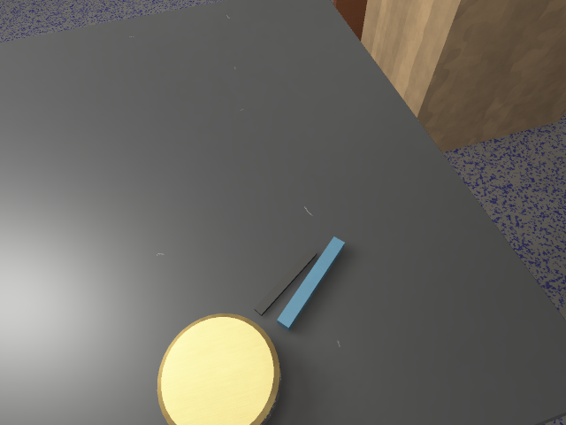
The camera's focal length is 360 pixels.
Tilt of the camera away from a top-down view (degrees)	33
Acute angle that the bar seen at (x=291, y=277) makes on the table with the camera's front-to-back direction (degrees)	44
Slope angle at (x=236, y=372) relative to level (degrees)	0
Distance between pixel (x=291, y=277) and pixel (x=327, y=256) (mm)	37
